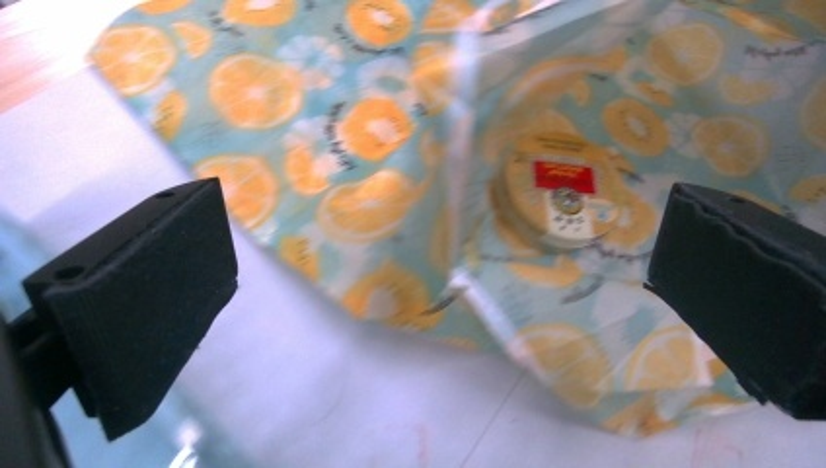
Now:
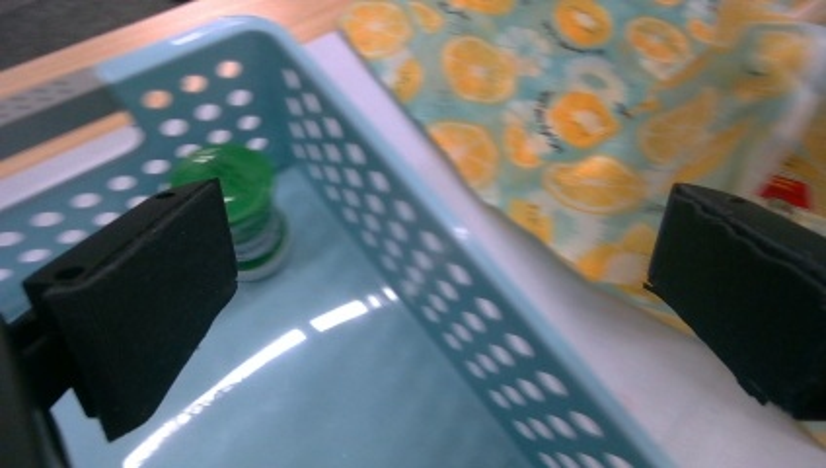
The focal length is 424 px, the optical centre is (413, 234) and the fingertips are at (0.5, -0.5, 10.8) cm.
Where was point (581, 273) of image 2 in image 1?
[348, 312]
